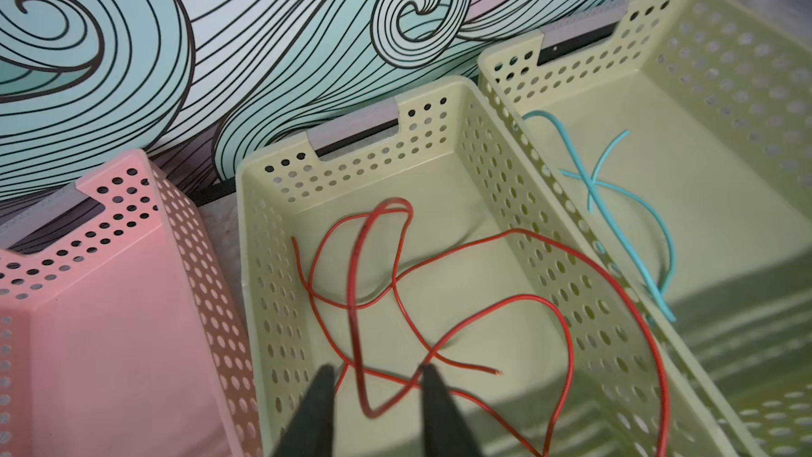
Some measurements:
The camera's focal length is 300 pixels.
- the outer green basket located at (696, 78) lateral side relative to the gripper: right
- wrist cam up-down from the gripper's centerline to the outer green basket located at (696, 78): 6 cm up
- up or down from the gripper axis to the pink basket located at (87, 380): down
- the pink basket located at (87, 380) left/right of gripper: left
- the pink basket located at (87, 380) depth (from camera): 27 cm
